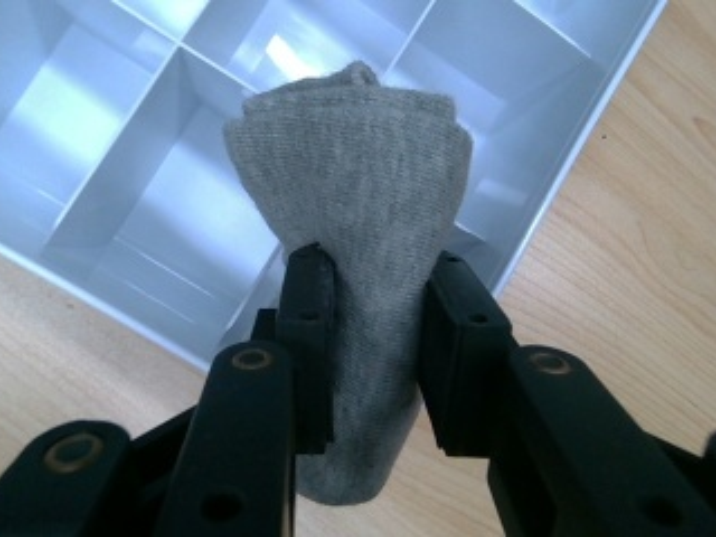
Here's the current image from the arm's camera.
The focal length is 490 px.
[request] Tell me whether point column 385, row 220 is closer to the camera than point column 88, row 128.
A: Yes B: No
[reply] A: Yes
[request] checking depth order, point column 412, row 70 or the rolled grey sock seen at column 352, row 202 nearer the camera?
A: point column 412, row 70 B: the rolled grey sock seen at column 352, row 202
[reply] B: the rolled grey sock seen at column 352, row 202
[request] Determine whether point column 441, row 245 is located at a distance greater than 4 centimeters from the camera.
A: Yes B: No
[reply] A: Yes
